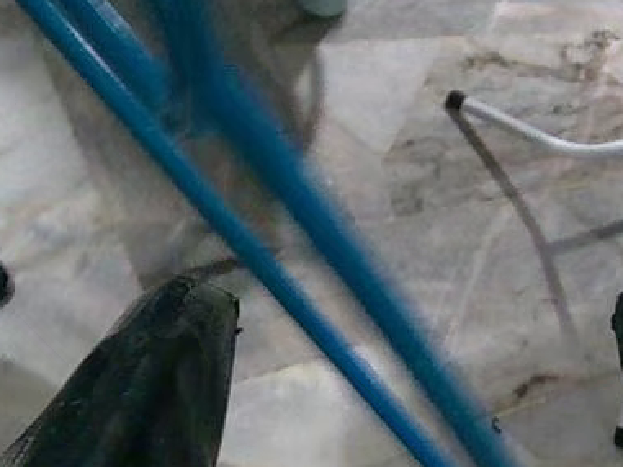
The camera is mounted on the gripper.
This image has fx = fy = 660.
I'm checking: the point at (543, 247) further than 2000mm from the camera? nope
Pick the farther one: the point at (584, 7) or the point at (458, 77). the point at (584, 7)
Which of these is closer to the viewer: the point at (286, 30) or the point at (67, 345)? the point at (67, 345)
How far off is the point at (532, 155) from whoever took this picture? 1041mm
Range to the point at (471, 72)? 1074mm
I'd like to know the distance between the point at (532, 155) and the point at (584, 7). 387mm
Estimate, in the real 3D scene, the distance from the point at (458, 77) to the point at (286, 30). 281mm
